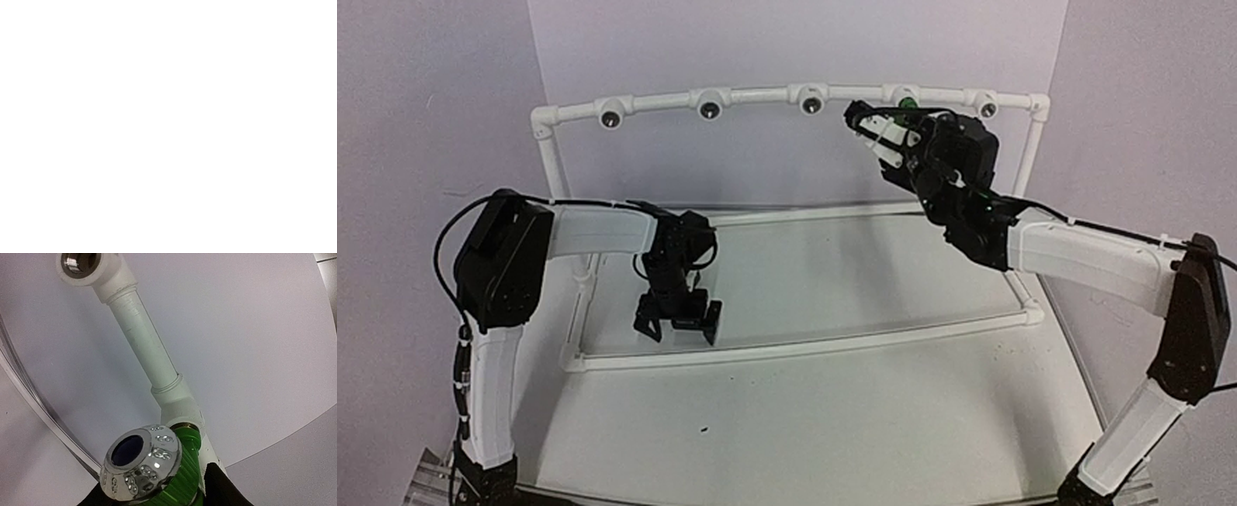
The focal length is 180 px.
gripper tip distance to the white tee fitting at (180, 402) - 2.7 in
